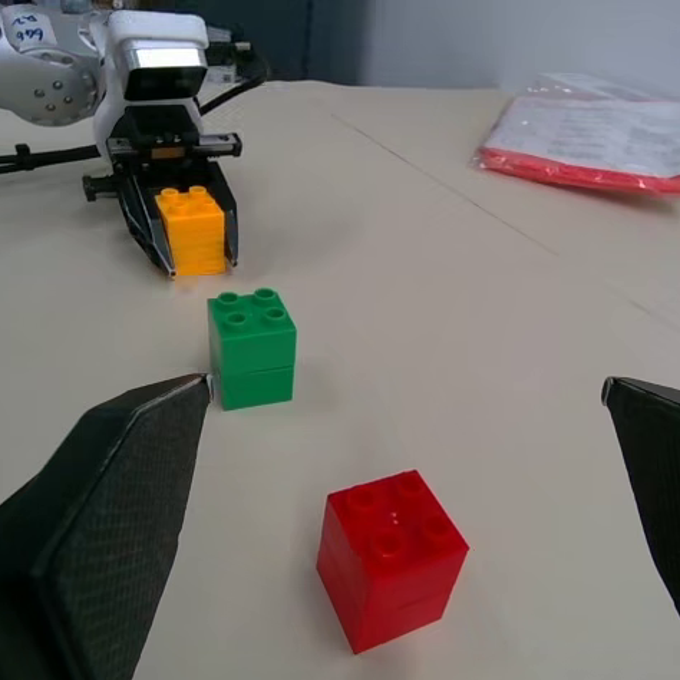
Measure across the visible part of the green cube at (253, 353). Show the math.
Real size ≈ 4.9 cm
Endpoints: (249, 292), (258, 405)
Size in the image = sqrt((258 - 249)^2 + (405 - 292)^2) = 113 px
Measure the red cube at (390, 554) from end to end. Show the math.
Real size ≈ 4.9 cm
Endpoints: (361, 485), (422, 627)
Size in the image = sqrt((422 - 361)^2 + (627 - 485)^2) = 155 px
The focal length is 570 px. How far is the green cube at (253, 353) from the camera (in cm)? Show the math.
Distance = focal length * real size / size in the image = 570 * 4.9 / 113 = 24.7 cm
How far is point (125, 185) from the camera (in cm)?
32.1
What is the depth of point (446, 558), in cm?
15.9
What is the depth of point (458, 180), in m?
0.54
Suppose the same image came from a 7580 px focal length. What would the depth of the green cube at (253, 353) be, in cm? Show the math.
Distance = focal length * real size / size in the image = 7580 * 4.9 / 113 = 328.7 cm
